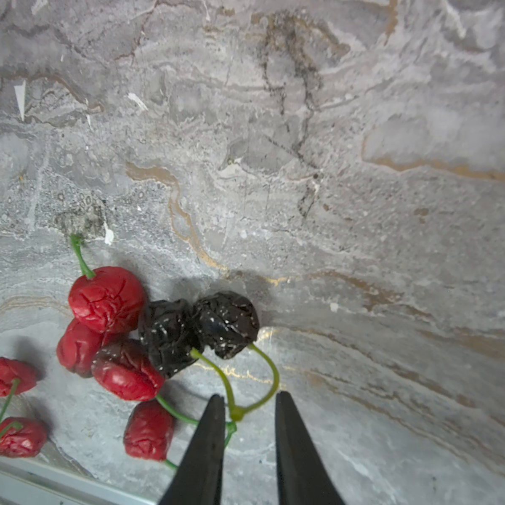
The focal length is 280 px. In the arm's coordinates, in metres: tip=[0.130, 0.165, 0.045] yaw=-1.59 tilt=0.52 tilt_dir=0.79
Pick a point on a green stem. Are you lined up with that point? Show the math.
Green stem: at (235, 413)
Spot straight below the gripper: (273, 359)
Offset right in the image ≈ -0.018 m
Offset up in the image ≈ -0.028 m
Image right, in the arm's axes = (cos(yaw), sin(yaw)) = (cos(-1.59), sin(-1.59)) = (-0.019, -1.000)
Image up, in the arm's axes = (-sin(yaw), cos(yaw)) = (1.000, -0.019)
Move = offset right × image right + offset up × image up = -0.018 × (-0.019, -1.000) + (-0.028) × (1.000, -0.019) = (-0.028, 0.019) m
Goal = tip + move = (0.130, 0.165) + (-0.028, 0.019) = (0.102, 0.184) m
Length of the move = √((-0.028)² + 0.019²) = 0.034 m
Lined up (within 0.02 m)? 0.034 ≥ 0.02, so no
